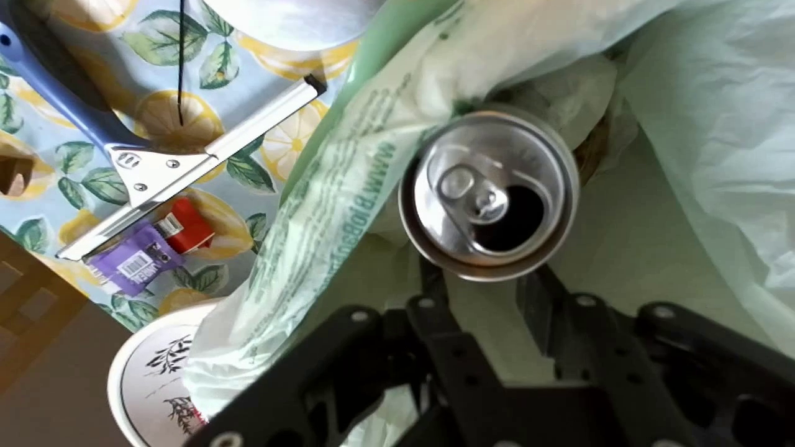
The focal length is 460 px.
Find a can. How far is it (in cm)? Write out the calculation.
Position in the image: (489, 184)
Edges: (449, 270), (534, 117)
Span in pixels = √((534 - 449)² + (270 - 117)²) = 175 px
Actual span ≈ 5.5 cm
Depth = focal length · actual span / span in pixels = 460 · 5.5 / 175 = 14.5 cm
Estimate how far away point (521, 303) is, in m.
0.166
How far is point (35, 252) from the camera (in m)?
0.426
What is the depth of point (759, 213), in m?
0.175
